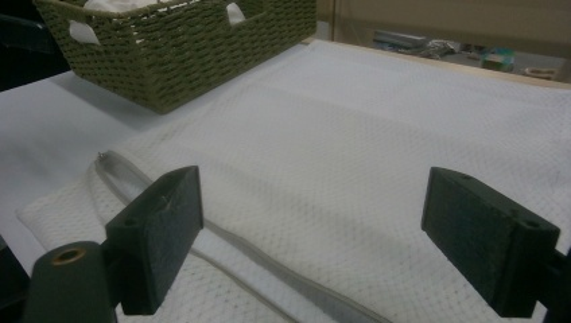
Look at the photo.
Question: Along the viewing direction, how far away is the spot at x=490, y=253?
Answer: Approx. 71 millimeters.

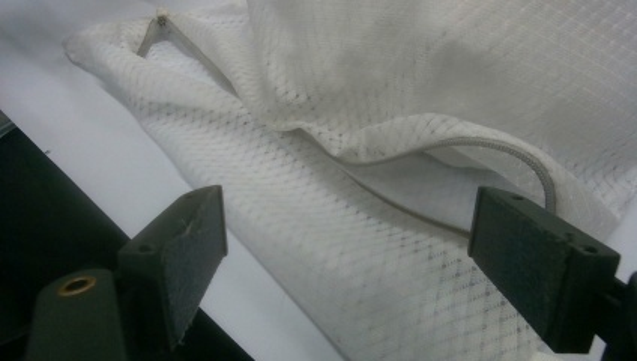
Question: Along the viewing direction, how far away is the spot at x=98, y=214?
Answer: Approx. 187 millimeters.

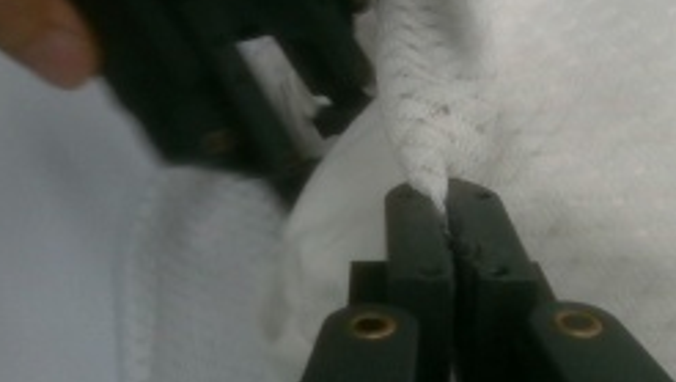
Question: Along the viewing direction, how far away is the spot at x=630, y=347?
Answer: Approx. 63 millimeters.

